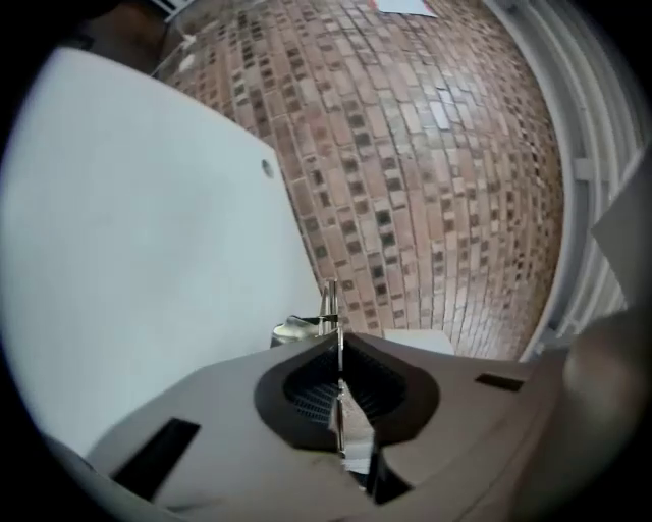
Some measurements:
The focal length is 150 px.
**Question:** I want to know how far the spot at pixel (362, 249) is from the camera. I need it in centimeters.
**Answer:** 52.1 centimeters, roughly.

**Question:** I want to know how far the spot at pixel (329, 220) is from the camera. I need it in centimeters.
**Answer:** Estimated at 49.6 centimeters.

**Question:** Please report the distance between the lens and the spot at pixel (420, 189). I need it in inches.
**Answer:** 17.4 inches, roughly.

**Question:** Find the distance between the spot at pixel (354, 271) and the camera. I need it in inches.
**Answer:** It's roughly 21.6 inches from the lens.

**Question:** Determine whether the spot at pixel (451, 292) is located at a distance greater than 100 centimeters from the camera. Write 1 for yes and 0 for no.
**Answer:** 0

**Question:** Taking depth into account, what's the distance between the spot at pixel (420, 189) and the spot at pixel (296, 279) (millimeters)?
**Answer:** About 475 millimeters apart.

